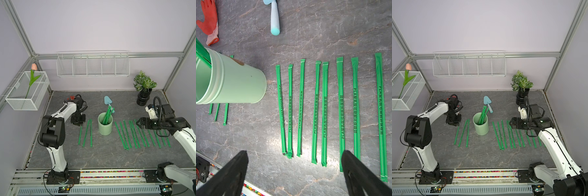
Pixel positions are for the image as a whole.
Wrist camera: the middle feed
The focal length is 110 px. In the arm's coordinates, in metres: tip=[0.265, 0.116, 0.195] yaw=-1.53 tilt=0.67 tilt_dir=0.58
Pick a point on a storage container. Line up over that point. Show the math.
Storage container: at (237, 84)
Spot straight below the gripper: (322, 125)
Offset right in the image ≈ -0.170 m
Offset up in the image ≈ 0.085 m
Image right, in the arm's axes = (cos(yaw), sin(yaw)) = (cos(-1.53), sin(-1.53)) = (0.041, -0.999)
Image up, in the arm's axes = (-sin(yaw), cos(yaw)) = (0.999, 0.041)
Move = offset right × image right + offset up × image up = -0.170 × (0.041, -0.999) + 0.085 × (0.999, 0.041) = (0.078, 0.173) m
Goal = tip + move = (0.265, 0.116) + (0.078, 0.173) = (0.343, 0.289) m
Length of the move = √(0.078² + 0.173²) = 0.190 m
Already lined up (within 0.02 m)? 0.190 ≥ 0.02, so no
